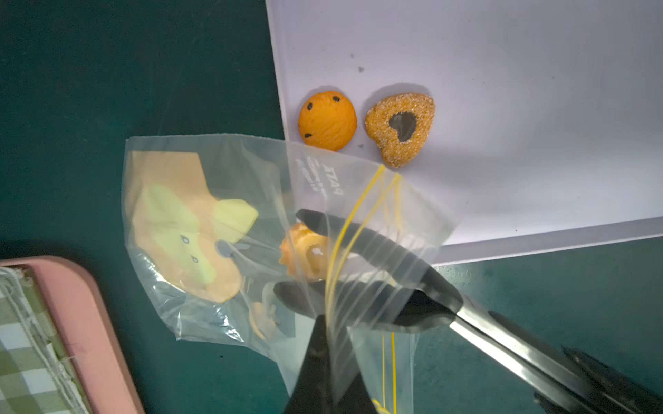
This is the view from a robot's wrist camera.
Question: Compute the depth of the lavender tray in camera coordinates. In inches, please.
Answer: ~7.1 in.

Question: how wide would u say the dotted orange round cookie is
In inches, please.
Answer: ~1.7 in.

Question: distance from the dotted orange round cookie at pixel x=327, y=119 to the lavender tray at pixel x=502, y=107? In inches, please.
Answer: ~5.4 in.

